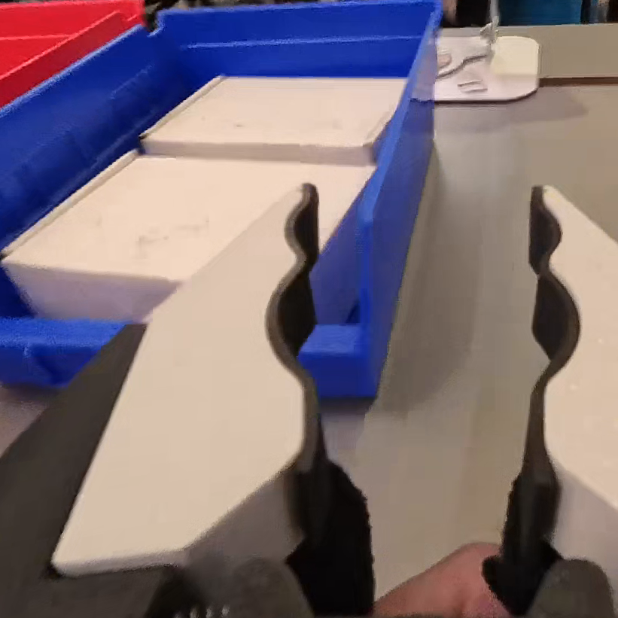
Distance from camera to the spot at pixel column 595, row 421: does it exceed 130 millimeters?
[A] Yes [B] No
-> [B] No
How far does the spot at pixel column 199, row 506 lie from the point of view of this shot?
[A] 33 millimeters [B] 345 millimeters [C] 72 millimeters [D] 158 millimeters
-> [C] 72 millimeters
How distant is the spot at pixel column 237, row 216 from the spot at pixel column 194, row 53?
[A] 494 millimeters [B] 329 millimeters [C] 219 millimeters [D] 741 millimeters
-> [C] 219 millimeters
Judge whether the spot at pixel column 377, row 531 lies more than 470 millimeters away from the camera.
[A] No [B] Yes
-> [A] No
please estimate depth for the spot at pixel column 546, row 151
[A] 249 millimeters [B] 406 millimeters [C] 662 millimeters
-> [B] 406 millimeters
Could you estimate how far the spot at pixel column 237, row 216 is from the camera?
[A] 201 millimeters [B] 308 millimeters
-> [B] 308 millimeters
So which is further, the spot at pixel column 194, row 53 or the spot at pixel column 252, row 269?
[A] the spot at pixel column 194, row 53 [B] the spot at pixel column 252, row 269
-> [A] the spot at pixel column 194, row 53
In the actual world, the spot at pixel column 595, row 421 is how far from the spot at pixel column 252, row 269?
[A] 33 millimeters [B] 18 millimeters [C] 61 millimeters
-> [C] 61 millimeters
